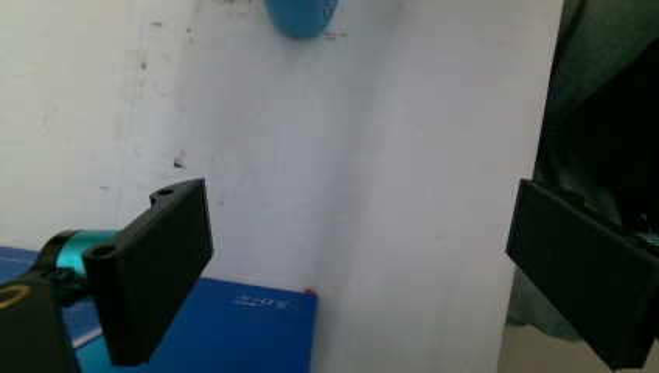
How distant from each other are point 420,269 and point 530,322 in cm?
20.7

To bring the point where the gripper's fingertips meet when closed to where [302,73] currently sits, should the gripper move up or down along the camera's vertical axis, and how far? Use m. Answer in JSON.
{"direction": "up", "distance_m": 0.089}

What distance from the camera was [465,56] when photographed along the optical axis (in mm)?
242

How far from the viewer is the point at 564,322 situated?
352 mm

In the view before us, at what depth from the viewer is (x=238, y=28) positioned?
0.24m

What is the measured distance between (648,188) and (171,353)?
1.296 ft

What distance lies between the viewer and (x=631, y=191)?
0.31 meters

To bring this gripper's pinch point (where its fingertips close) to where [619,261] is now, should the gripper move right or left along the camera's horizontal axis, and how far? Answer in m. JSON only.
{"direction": "right", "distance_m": 0.048}

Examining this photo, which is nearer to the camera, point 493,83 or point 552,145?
point 493,83

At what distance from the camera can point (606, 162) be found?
1.046 feet

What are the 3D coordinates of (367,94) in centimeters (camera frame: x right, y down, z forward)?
(2.7, -6.7, 24.3)

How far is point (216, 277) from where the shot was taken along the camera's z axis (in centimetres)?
24.8

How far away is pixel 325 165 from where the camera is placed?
0.804 feet

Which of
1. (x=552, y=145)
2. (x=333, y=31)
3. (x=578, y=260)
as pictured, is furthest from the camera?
(x=552, y=145)

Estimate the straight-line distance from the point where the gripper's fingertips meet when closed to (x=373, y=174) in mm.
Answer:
134

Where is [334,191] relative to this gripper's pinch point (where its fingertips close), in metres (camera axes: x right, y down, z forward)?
(-0.006, -0.004, 0.132)

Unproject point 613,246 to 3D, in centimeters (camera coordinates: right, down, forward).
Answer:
(5.7, 1.2, 6.8)

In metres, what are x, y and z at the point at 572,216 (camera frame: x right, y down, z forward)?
(0.057, 0.007, 0.078)

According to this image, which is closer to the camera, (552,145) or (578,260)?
(578,260)

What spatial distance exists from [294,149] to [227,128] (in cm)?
5.1

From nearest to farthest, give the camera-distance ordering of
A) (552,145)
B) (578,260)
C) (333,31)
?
(578,260) → (333,31) → (552,145)

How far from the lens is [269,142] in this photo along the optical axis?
245mm

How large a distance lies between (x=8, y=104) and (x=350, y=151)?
0.25 meters

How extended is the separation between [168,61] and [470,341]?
0.989 feet

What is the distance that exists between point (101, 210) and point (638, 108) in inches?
18.29

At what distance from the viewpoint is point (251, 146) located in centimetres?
24.5

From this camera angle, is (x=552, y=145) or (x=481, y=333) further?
(x=552, y=145)
